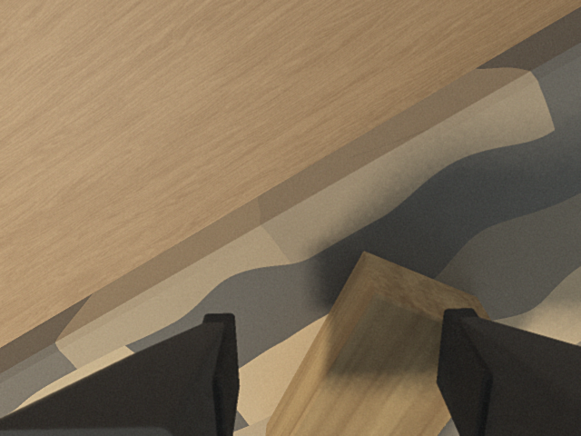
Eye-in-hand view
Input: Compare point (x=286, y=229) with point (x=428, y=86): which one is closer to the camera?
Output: Point (x=286, y=229).
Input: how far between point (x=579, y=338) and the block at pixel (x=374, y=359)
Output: Around 64 mm.
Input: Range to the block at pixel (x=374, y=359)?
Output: Around 109 mm.
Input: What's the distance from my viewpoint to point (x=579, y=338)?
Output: Around 131 mm.
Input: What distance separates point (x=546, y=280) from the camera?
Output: Around 124 mm.
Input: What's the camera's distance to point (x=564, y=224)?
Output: Around 118 mm.
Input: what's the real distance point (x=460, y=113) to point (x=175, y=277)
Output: Around 82 mm.
